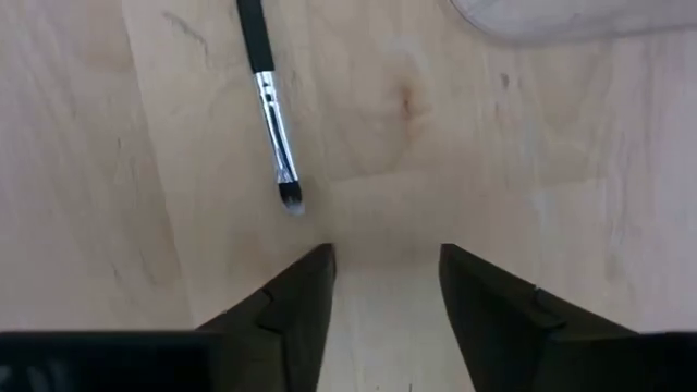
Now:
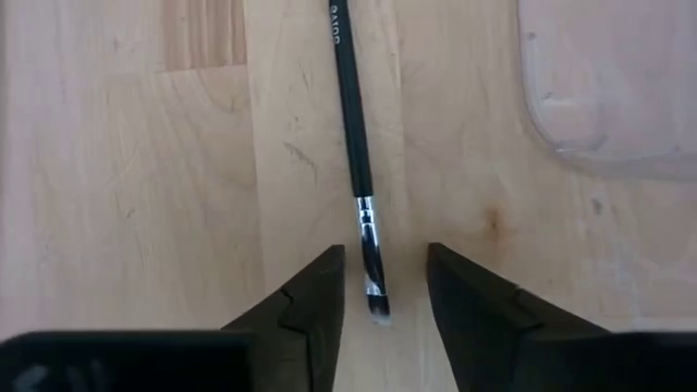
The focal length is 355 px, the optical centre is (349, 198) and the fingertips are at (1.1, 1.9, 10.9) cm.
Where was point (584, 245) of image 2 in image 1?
[493, 121]
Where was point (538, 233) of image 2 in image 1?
[451, 111]
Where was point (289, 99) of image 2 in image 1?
out of view
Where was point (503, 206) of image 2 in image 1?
[416, 83]
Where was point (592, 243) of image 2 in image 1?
[501, 118]
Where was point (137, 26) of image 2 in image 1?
out of view
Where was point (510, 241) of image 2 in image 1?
[423, 119]
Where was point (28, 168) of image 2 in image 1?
out of view
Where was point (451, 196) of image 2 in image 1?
[362, 75]
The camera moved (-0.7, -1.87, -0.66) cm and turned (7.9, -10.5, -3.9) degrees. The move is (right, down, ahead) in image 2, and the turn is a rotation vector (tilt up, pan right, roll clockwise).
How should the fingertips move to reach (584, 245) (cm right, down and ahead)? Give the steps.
Same point in image 1: (493, 121)
Lens distortion: small
With the camera's turn undone = (493, 121) rotated by (-7.9, 10.5, 3.9) degrees = (576, 179)
Parallax in y = 179 − 245 = -66 px
Pixels from centre = 179 − 198 = -19 px
Depth = (focal length × move down − pixels from centre × move ahead) ÷ parallax = (355 × (-1.87) − (-19) × (-0.66)) ÷ (-66) = (-663.85 − 12.54) ÷ (-66) = -676.39 ÷ (-66) = 10.2 cm
Right of the camera = (x − centre x) × depth ÷ focal length = (584 − 349) × 10.2 ÷ 355 = 6.8 cm
Down from the camera = (y − centre y) × depth ÷ focal length = (245 − 198) × 10.2 ÷ 355 = 1.4 cm
Offset = (right, down, depth) − fingertips = (6.8, 1.4, 10.2) − (1.1, 1.9, 10.9) = (5.7, -0.5, -0.7) cm
Would the fingertips close on that exact spot? no
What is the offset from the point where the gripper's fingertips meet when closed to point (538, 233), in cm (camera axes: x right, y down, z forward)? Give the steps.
Same point in image 1: (451, 111)
Lens distortion: small
With the camera's turn undone = (451, 111) rotated by (-7.9, 10.5, 3.9) degrees = (527, 167)
Parallax in y = 167 − 233 = -66 px
Pixels from centre = 167 − 198 = -31 px
Depth = (focal length × move down − pixels from centre × move ahead) ÷ parallax = (355 × (-1.87) − (-31) × (-0.66)) ÷ (-66) = (-663.85 − 20.46) ÷ (-66) = -684.31 ÷ (-66) = 10.4 cm
Right of the camera = (x − centre x) × depth ÷ focal length = (538 − 349) × 10.4 ÷ 355 = 5.5 cm
Down from the camera = (y − centre y) × depth ÷ focal length = (233 − 198) × 10.4 ÷ 355 = 1.0 cm
Offset = (right, down, depth) − fingertips = (5.5, 1.0, 10.4) − (1.1, 1.9, 10.9) = (4.4, -0.9, -0.5) cm
Would the fingertips close on that exact spot? maybe
